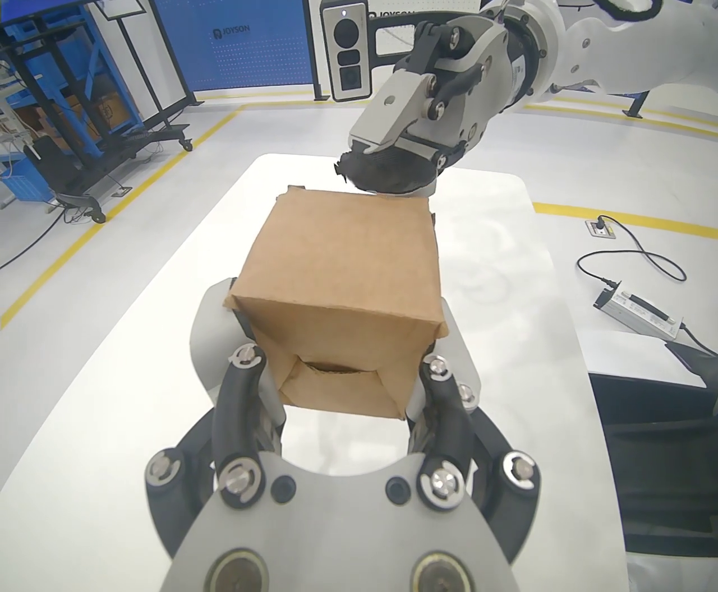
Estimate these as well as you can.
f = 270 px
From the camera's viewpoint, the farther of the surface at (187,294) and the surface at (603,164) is the surface at (603,164).
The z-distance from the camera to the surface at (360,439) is 25.6 centimetres.
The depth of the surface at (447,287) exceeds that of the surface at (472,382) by 27.9 centimetres.
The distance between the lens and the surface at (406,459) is 6.4 centimetres.
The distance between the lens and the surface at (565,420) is 26.2 centimetres.
